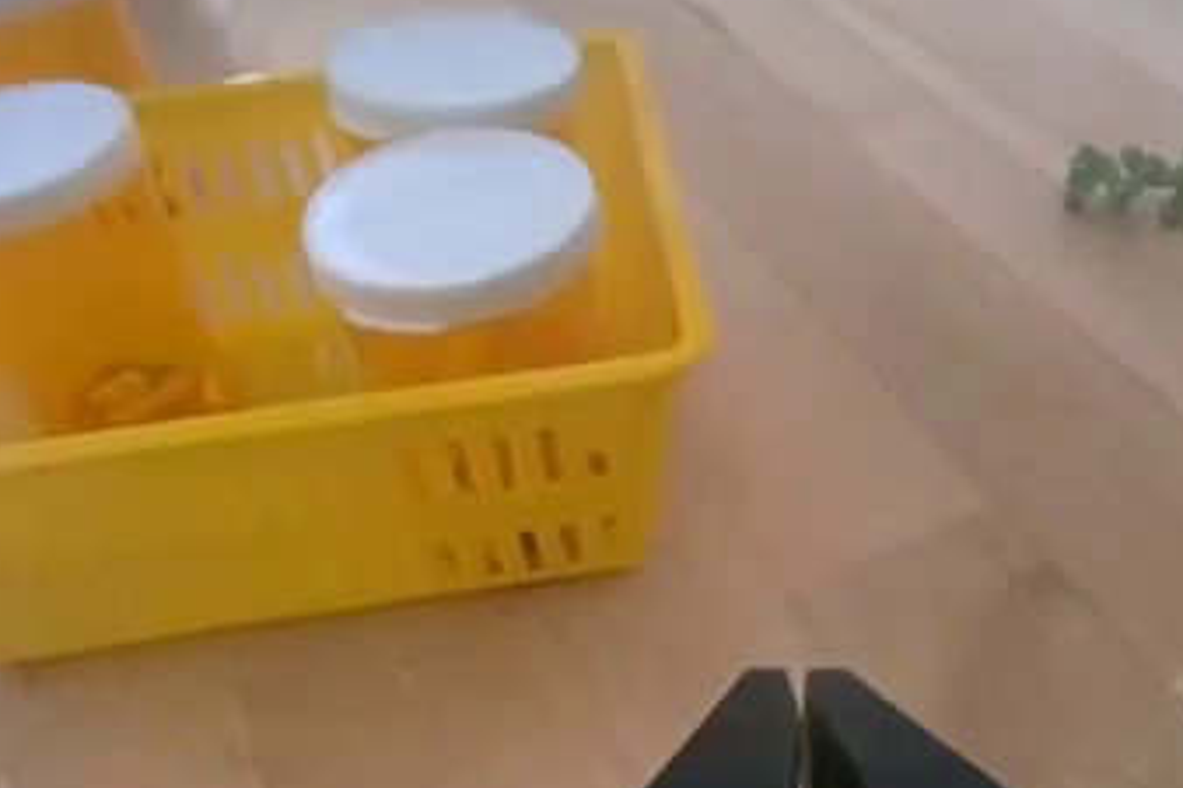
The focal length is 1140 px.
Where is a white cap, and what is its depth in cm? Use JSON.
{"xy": [456, 218], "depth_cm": 17.7}
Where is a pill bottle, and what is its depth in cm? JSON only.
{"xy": [12, 197], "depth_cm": 19.0}
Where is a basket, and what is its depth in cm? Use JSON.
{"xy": [337, 499], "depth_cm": 18.4}
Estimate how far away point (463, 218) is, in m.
0.177
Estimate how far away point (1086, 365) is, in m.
0.249
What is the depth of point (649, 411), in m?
0.175
